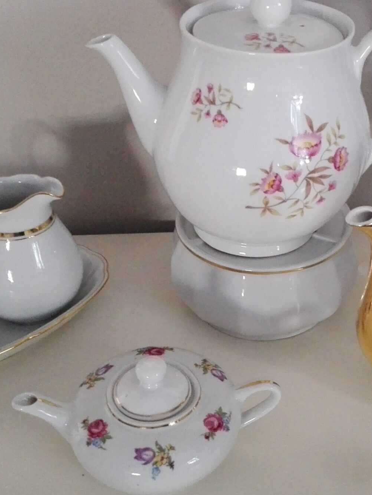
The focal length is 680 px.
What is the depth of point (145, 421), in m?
0.382
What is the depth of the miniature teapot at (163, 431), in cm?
42.0
